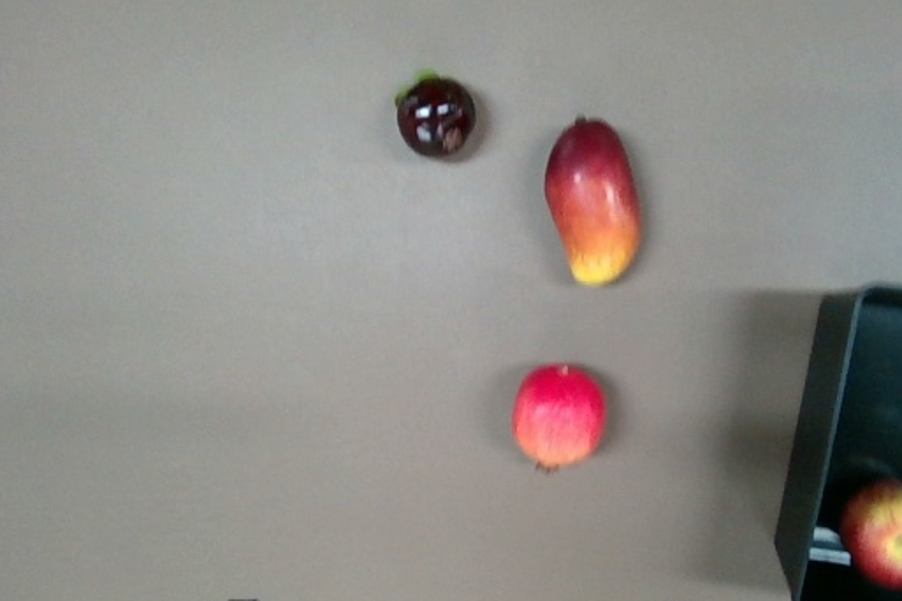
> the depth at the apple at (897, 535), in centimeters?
49.5cm.
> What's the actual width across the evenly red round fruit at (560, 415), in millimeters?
73mm.
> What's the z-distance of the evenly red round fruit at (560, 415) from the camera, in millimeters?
511mm.
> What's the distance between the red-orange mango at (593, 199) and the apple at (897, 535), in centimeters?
33.1cm.
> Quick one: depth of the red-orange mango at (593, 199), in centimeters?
49.6cm.
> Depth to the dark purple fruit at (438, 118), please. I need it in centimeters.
51.0cm.
